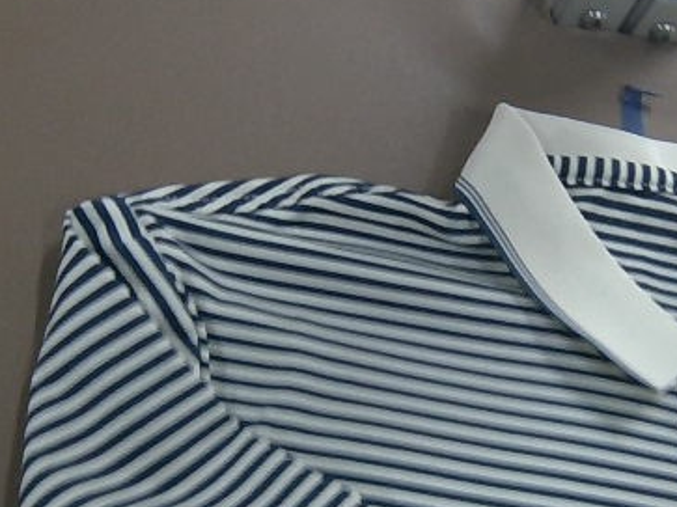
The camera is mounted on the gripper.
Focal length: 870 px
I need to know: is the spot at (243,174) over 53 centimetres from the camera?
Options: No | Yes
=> No
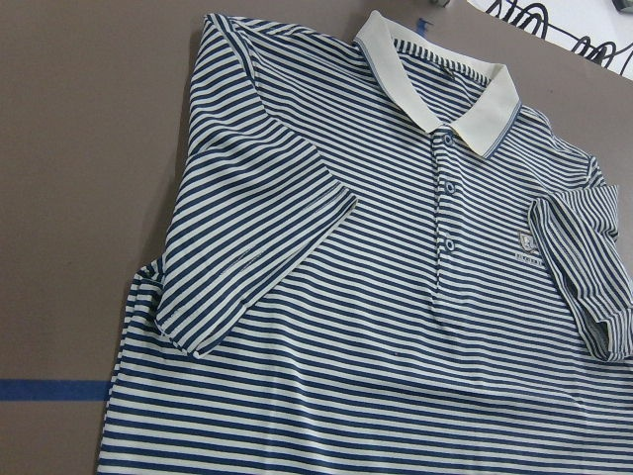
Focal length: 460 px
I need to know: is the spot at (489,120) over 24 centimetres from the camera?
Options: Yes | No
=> Yes
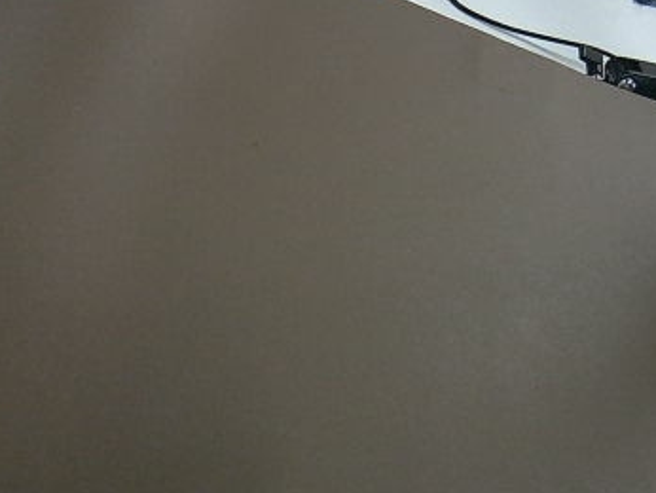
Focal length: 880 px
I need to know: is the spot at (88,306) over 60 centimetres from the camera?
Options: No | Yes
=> No
